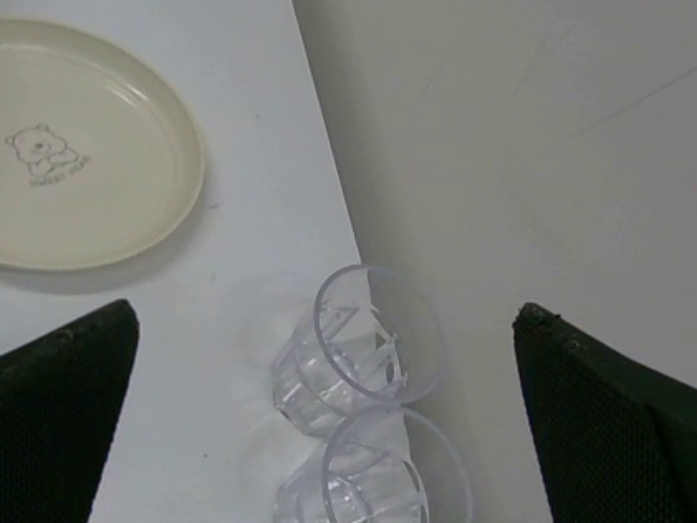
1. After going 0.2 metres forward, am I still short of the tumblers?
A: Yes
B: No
B
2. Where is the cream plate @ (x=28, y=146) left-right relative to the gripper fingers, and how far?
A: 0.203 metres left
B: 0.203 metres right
A
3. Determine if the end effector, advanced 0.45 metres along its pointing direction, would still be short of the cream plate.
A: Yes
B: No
B
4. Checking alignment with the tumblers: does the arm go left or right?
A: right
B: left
A
